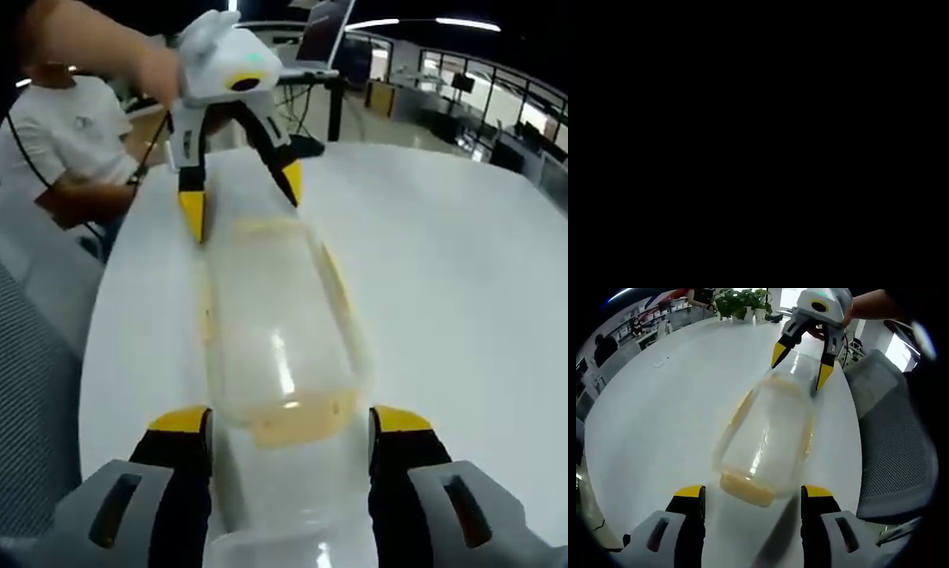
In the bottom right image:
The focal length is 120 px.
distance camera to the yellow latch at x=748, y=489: 12.9 cm
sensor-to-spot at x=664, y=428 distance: 16.0 cm
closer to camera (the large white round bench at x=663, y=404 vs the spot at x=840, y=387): the large white round bench at x=663, y=404
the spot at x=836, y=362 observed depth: 36.0 cm
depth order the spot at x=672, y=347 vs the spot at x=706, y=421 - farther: the spot at x=672, y=347
